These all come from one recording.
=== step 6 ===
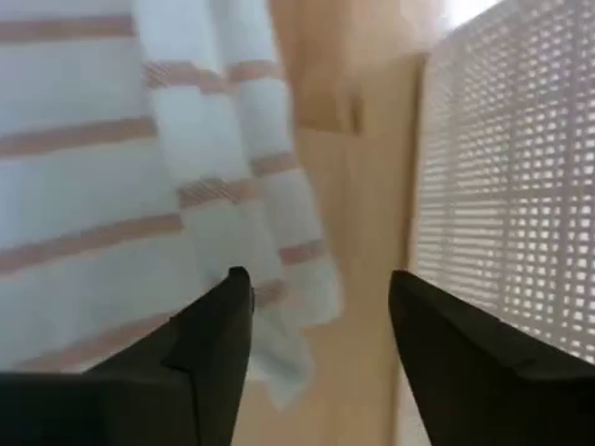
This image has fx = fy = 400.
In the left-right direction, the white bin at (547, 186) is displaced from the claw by 62 mm right.
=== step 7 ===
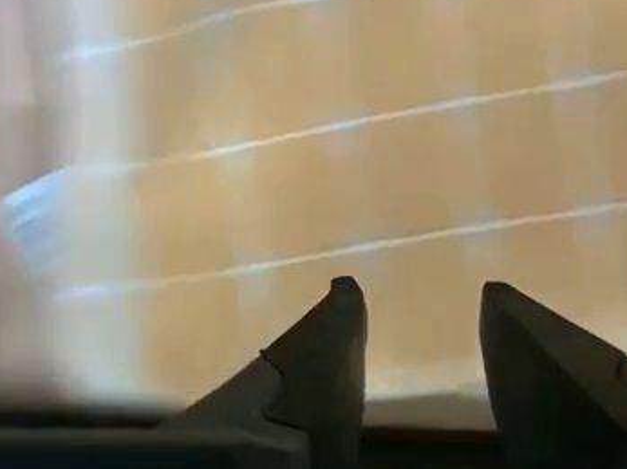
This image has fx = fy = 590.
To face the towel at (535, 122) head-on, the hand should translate 33 mm right and 20 mm up.
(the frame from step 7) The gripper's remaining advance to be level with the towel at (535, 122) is 71 mm.
